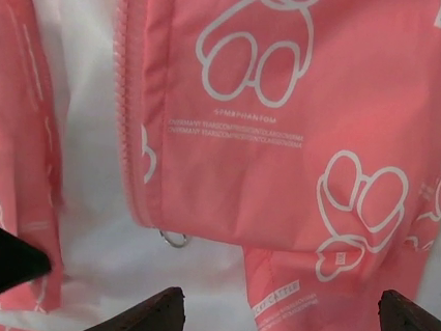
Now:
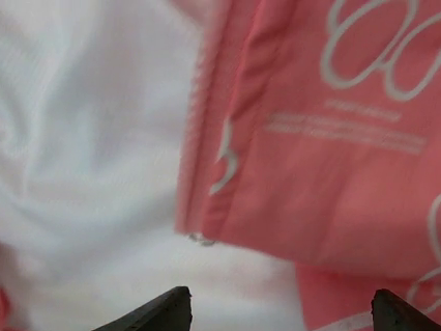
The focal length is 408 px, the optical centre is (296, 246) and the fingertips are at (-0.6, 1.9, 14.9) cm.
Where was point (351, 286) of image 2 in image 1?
[276, 263]
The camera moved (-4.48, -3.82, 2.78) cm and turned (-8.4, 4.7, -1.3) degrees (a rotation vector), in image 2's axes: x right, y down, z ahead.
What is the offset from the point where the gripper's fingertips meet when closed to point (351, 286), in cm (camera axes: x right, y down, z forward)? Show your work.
Match in image 1: (276, 263)
Lens distortion: small
With the camera's turn undone = (276, 263) rotated by (8.4, -4.7, 1.3) degrees = (242, 202)
Disparity in x = 242 − 351 = -109 px
Pixels from centre = 242 − 296 = -54 px
Depth = (focal length × move right − pixels from centre × move ahead) / disparity = (408 × (-4.48) − (-54) × 2.78) / (-109) = (-1827.84 − (-150.12)) / (-109) = -1677.72 / (-109) = 15.4 cm
Right of the camera = (x − centre x) × depth / focal length = (351 − 296) × 15.4 / 408 = 2.1 cm
Down from the camera = (y − centre y) × depth / focal length = (286 − 246) × 15.4 / 408 = 1.5 cm
From the fingertips = (right, down, depth) − fingertips = (2.1, 1.5, 15.4) − (-0.6, 1.9, 14.9) = (2.7, -0.4, 0.5) cm
Is that point where the fingertips would close? maybe
